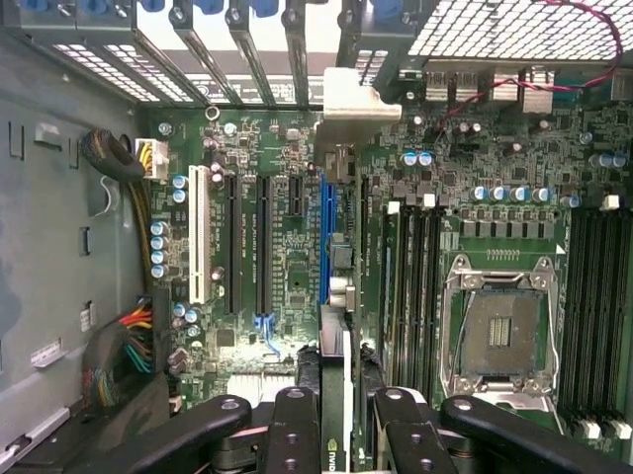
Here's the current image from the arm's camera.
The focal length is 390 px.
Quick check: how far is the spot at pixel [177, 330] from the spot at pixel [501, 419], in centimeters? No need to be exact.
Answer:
21 cm
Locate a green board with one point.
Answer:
[287, 256]
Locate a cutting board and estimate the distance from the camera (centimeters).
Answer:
not in view
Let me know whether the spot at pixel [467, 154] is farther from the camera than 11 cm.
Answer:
yes
